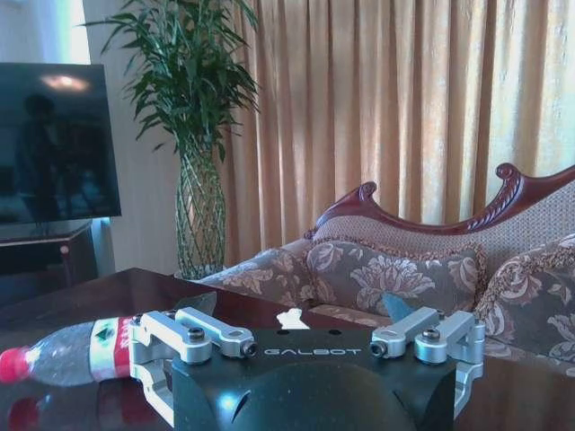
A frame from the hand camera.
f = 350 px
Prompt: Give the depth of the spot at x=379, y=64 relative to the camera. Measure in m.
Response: About 2.058 m

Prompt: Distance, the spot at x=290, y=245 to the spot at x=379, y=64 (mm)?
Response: About 1208 mm

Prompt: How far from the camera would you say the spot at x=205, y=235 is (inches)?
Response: About 83.9 in

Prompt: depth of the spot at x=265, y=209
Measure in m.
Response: About 2.669 m

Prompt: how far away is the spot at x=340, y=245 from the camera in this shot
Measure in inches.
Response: About 59.0 in

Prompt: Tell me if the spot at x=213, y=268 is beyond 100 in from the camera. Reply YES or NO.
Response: NO

